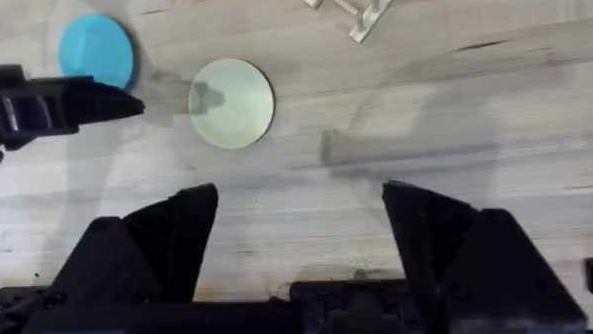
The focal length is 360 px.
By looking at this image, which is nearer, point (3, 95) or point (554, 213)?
point (3, 95)

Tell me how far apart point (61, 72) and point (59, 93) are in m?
0.295

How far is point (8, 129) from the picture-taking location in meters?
0.277

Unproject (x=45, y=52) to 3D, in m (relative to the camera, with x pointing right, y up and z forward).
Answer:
(-0.357, 0.163, 0.517)

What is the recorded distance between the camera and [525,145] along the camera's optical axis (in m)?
0.413

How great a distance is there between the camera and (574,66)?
39.1 cm

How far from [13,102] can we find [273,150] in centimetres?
27.3

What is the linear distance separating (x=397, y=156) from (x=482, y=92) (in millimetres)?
118

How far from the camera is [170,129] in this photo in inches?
19.62

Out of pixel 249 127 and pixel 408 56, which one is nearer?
pixel 408 56

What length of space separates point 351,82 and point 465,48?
0.132 meters

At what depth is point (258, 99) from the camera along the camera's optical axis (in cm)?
46.5

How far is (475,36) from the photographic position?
405 millimetres

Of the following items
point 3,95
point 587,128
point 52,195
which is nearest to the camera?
point 3,95

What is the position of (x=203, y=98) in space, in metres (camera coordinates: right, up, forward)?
(-0.122, 0.091, 0.481)

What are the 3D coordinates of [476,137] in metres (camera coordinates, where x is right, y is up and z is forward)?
(0.209, 0.035, 0.422)

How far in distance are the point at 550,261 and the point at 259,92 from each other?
1.325 ft

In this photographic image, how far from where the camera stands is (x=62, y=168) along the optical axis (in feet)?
1.785

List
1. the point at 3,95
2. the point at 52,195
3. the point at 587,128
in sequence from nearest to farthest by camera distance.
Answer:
the point at 3,95 < the point at 587,128 < the point at 52,195

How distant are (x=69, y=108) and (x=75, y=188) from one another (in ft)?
1.021

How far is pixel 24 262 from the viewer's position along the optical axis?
0.588m

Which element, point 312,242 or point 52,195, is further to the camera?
point 52,195

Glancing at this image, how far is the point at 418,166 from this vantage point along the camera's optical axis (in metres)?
0.440
